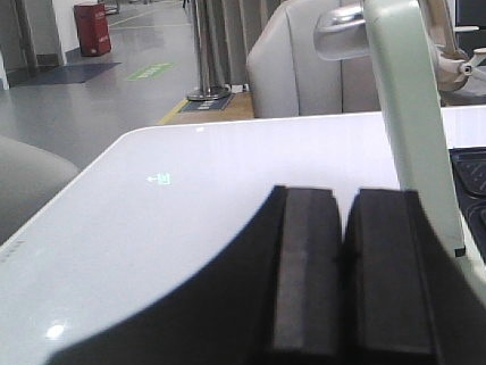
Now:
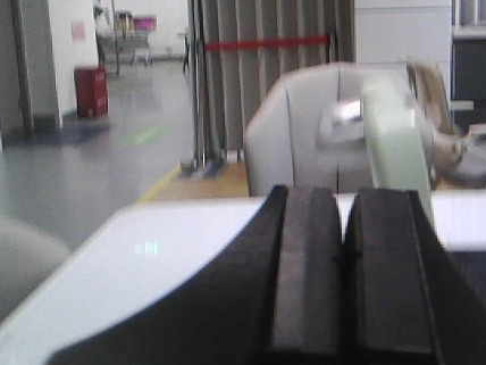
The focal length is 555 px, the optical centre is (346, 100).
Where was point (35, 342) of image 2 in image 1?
[47, 248]
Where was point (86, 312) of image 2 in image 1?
[97, 220]
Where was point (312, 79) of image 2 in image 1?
[313, 2]
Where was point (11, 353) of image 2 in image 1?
[24, 257]
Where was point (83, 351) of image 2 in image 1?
on the gripper
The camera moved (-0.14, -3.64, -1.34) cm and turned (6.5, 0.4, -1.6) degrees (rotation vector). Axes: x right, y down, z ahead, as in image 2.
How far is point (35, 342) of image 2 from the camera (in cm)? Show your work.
Same point in image 1: (47, 248)
Lens distortion: small
With the camera's turn undone = (47, 248) rotated by (-6.5, -0.4, 1.6) degrees = (26, 310)
Parallax in y = 310 - 342 = -32 px
Pixels from centre = 310 - 100 = 210 px
Depth = (focal length * move down - pixels from centre * move ahead) / parallax = (555 * (-3.64) - 210 * (-1.34)) / (-32) = (-2020.2 - (-281.4)) / (-32) = -1738.8 / (-32) = 54.3 cm
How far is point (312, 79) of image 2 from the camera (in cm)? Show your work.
Same point in image 1: (313, 2)
Lens distortion: small
With the camera's turn undone = (313, 2) rotated by (-6.5, -0.4, 1.6) degrees = (311, 65)
Parallax in y = 65 - 79 = -14 px
Pixels from centre = 65 - 100 = -35 px
Depth = (focal length * move down - pixels from centre * move ahead) / parallax = (555 * (-3.64) - (-35) * (-1.34)) / (-14) = (-2020.2 - 46.9) / (-14) = -2067.1 / (-14) = 147.7 cm
